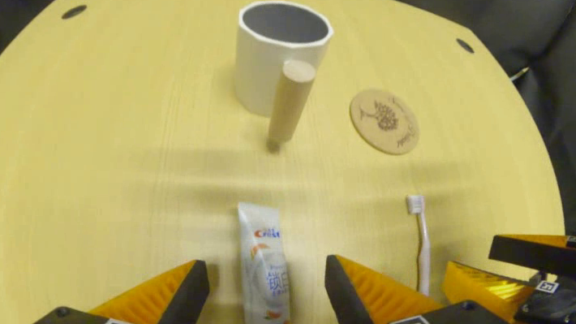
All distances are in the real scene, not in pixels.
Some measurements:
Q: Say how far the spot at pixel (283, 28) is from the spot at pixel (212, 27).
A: approximately 13.8 cm
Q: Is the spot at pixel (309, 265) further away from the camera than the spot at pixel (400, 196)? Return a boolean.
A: false
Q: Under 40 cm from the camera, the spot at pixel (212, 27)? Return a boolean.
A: true
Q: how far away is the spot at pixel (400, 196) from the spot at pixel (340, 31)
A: approximately 28.9 cm
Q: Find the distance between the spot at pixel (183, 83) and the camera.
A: approximately 24.3 cm
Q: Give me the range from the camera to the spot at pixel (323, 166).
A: approximately 22.9 cm
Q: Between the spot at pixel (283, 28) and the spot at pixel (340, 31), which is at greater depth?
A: the spot at pixel (340, 31)
